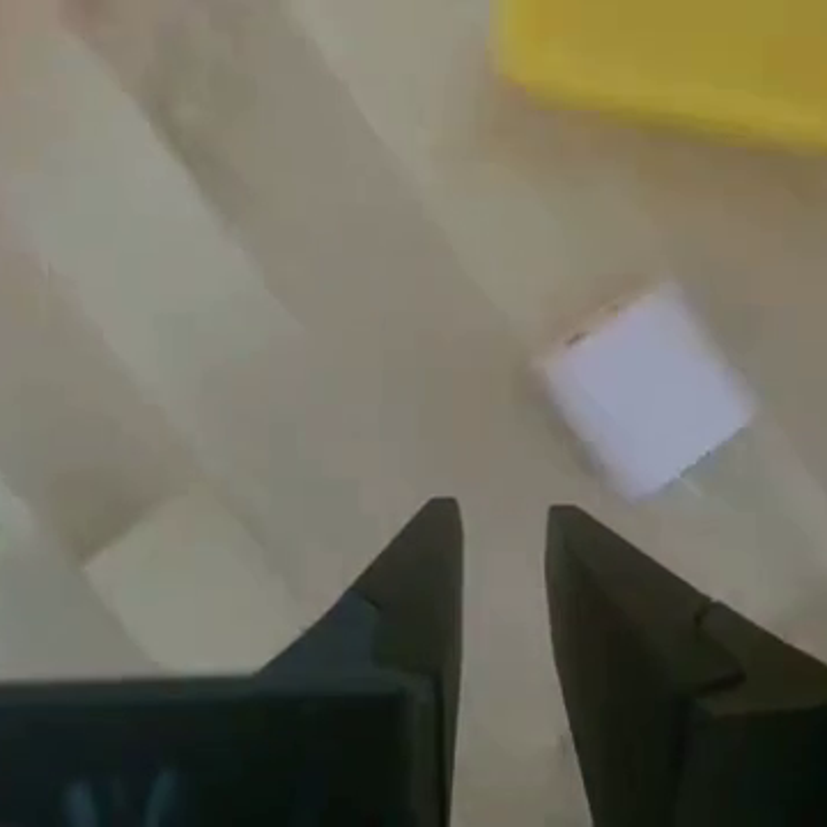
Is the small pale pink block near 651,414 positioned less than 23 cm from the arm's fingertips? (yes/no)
yes
